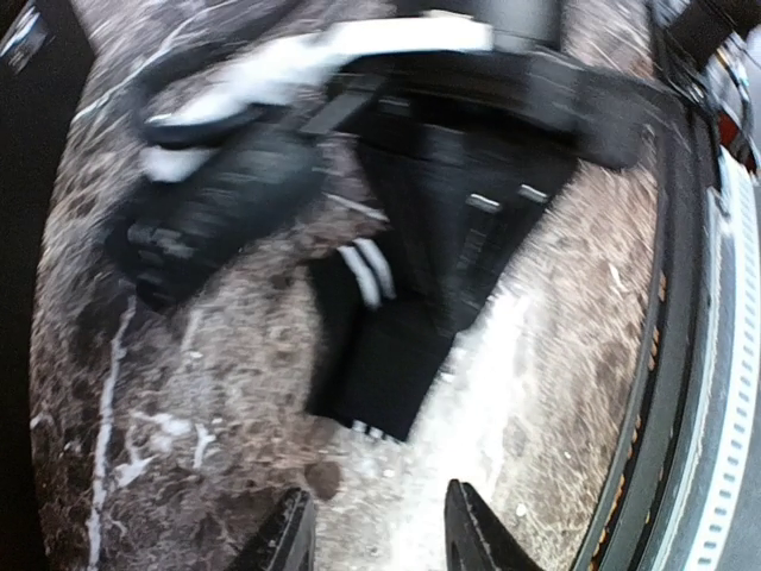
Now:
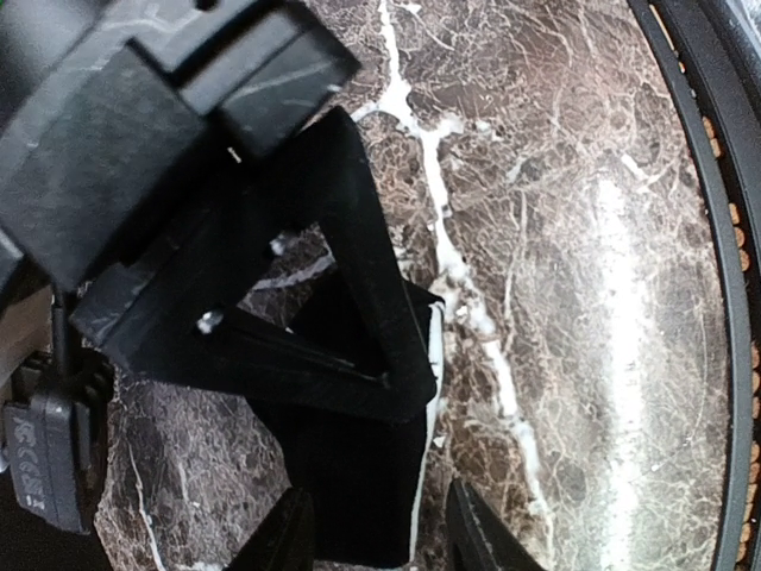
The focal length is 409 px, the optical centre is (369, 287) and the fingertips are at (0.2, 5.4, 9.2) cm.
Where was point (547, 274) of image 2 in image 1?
[549, 305]
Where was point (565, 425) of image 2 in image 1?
[527, 401]
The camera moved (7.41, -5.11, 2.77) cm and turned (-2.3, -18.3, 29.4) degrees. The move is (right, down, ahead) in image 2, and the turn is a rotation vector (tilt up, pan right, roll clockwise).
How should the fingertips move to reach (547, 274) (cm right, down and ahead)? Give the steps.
Same point in image 1: (549, 305)
Lens distortion: small
With the camera's turn undone = (549, 305) rotated by (2.3, 18.3, -29.4) degrees = (709, 142)
Disparity in x = 709 − 547 = 162 px
Pixels from centre = 709 − 369 = 340 px
Depth = (focal length × move right − pixels from centre × move ahead) / disparity = (409 × 7.41 − 340 × 2.77) / 162 = (3030.69 − 941.8) / 162 = 2088.89 / 162 = 12.9 cm
Right of the camera ≈ 6.0 cm
Down from the camera ≈ -0.4 cm
Offset = (right, down, depth) − fingertips = (6.0, -0.4, 12.9) − (0.2, 5.4, 9.2) = (5.8, -5.8, 3.7) cm
Would the fingertips close on that exact spot? no
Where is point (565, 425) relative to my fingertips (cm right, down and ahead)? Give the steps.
Same point in image 1: (527, 401)
Lens distortion: large, but it mostly cancels out here
With the camera's turn undone = (527, 401) rotated by (2.3, 18.3, -29.4) degrees = (741, 258)
Disparity in x = 741 − 565 = 176 px
Pixels from centre = 741 − 369 = 372 px
Depth = (focal length × move right − pixels from centre × move ahead) / disparity = (409 × 7.41 − 372 × 2.77) / 176 = (3030.69 − 1030.44) / 176 = 2000.25 / 176 = 11.4 cm
Right of the camera ≈ 6.2 cm
Down from the camera ≈ 4.3 cm
Offset = (right, down, depth) − fingertips = (6.2, 4.3, 11.4) − (0.2, 5.4, 9.2) = (6.0, -1.1, 2.2) cm
Would the fingertips close on that exact spot? no
